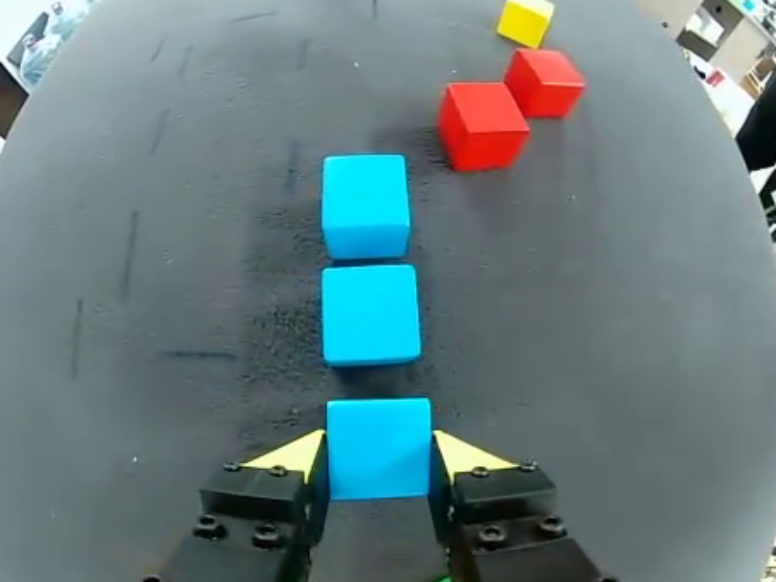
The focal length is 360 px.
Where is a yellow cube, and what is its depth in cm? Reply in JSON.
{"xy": [527, 14], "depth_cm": 16.8}
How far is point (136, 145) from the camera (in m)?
0.166
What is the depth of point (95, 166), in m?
0.163
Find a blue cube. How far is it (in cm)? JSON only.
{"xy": [367, 212], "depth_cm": 12.3}
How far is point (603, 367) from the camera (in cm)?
14.2
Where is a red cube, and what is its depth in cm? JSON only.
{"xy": [482, 126], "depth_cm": 13.6}
